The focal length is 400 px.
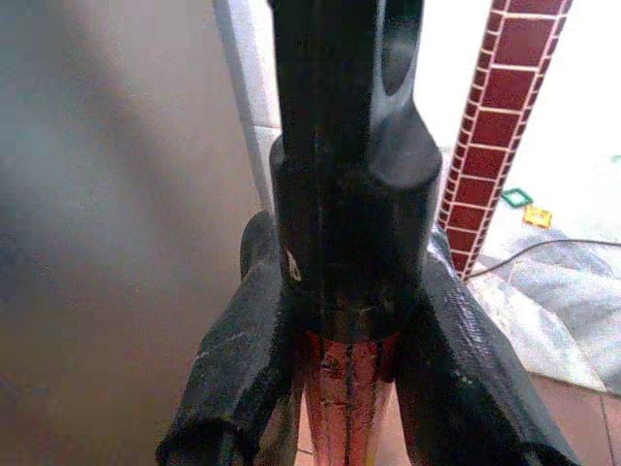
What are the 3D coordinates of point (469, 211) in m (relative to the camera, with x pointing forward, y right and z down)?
(0.528, 0.216, -0.033)

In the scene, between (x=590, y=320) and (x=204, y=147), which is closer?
(x=204, y=147)

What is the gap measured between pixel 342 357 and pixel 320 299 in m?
0.014

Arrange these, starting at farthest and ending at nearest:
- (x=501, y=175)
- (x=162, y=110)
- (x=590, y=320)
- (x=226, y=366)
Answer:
1. (x=590, y=320)
2. (x=501, y=175)
3. (x=162, y=110)
4. (x=226, y=366)

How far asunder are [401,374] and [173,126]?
368 millimetres

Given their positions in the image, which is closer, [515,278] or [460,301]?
[460,301]

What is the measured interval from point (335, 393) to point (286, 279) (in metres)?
0.029

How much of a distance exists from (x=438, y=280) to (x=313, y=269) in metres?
0.023

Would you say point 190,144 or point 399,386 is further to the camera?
point 190,144

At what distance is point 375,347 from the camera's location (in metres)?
0.067

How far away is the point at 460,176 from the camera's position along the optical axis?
0.494 metres

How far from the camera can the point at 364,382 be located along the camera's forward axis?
7.5 cm

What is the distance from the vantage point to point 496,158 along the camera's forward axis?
1.521 feet

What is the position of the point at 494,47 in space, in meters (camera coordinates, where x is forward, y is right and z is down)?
(0.377, 0.181, -0.185)

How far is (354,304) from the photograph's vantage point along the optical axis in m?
0.060

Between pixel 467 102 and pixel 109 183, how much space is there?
0.371 m

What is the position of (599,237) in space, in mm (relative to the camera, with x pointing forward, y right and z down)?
(960, 723, 4)

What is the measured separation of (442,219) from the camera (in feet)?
1.822

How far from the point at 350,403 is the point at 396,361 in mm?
15

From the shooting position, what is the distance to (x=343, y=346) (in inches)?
2.62

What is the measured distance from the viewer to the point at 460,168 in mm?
487

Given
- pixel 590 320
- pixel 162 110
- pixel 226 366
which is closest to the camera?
pixel 226 366

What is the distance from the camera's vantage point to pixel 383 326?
0.210 ft
